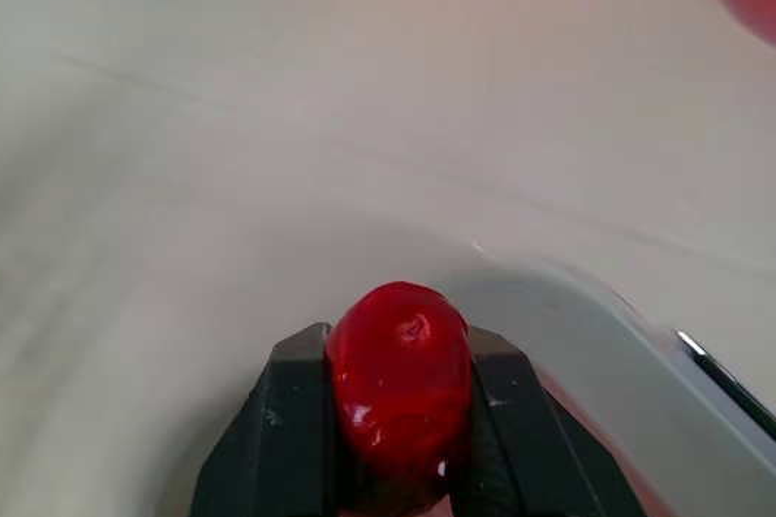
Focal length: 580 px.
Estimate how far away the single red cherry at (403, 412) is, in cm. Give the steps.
Actual size ≈ 3.0 cm
Edge pixels: (392, 283), (412, 515)
Apparent size = √((412 − 392)² + (515 − 283)²) = 233 px
Distance from the camera = focal length × actual size / apparent size = 580 × 3.0 / 233 = 7.5 cm
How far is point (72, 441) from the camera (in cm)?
22.1
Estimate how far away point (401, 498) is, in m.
0.071
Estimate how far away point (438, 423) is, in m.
0.067
